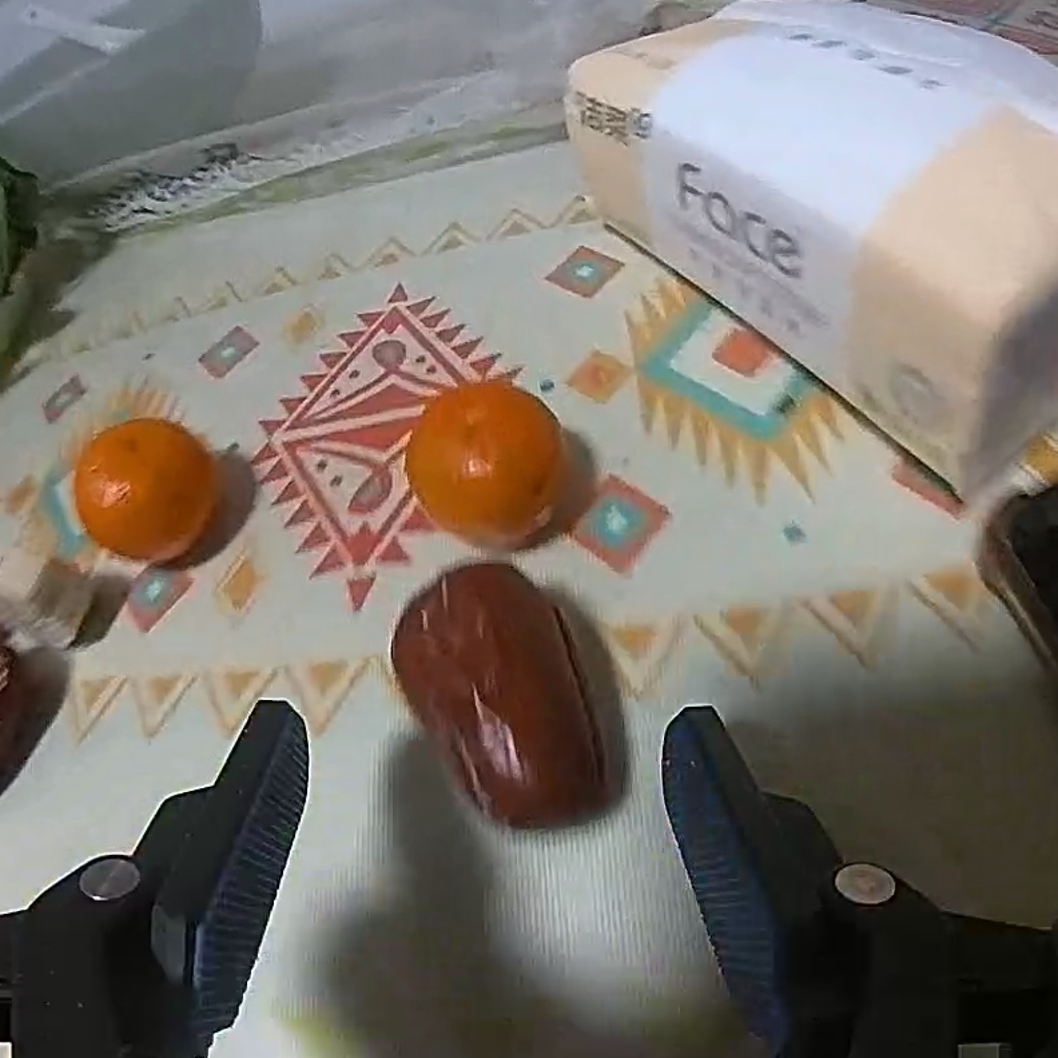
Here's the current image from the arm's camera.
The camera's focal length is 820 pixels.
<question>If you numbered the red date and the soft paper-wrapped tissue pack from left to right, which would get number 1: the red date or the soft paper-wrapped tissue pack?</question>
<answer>the red date</answer>
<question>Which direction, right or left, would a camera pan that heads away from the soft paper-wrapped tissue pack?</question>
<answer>left</answer>
